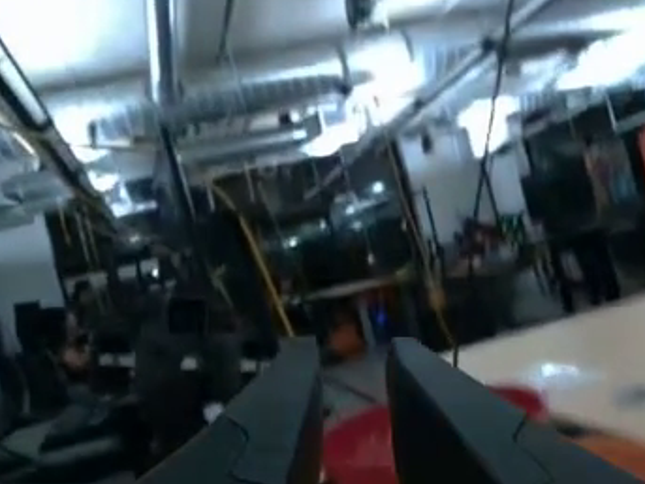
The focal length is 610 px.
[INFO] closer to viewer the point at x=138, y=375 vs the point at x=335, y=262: the point at x=138, y=375
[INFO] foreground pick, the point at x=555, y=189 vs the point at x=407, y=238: the point at x=555, y=189
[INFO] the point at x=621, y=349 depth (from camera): 1.1 meters
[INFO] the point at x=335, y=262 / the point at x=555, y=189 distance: 1.9 meters
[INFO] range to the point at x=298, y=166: 5.8 meters
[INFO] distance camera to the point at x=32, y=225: 4.5 meters
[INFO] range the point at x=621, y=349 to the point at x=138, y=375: 0.9 meters
